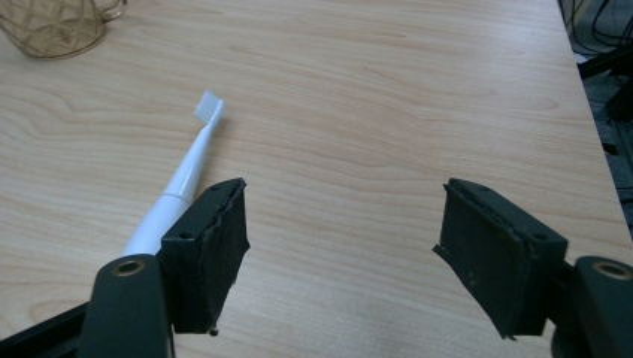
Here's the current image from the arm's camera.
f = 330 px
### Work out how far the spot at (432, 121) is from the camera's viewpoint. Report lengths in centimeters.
Approximately 21.9 centimeters.

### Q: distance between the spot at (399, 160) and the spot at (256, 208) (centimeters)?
roughly 9.1 centimeters

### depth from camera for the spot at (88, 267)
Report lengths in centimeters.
15.9 centimeters from the camera.

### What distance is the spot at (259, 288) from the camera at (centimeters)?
15.2 centimeters from the camera.

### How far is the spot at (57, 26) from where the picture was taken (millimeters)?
I'd estimate 253 millimeters.

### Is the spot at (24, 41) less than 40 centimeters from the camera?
Yes.

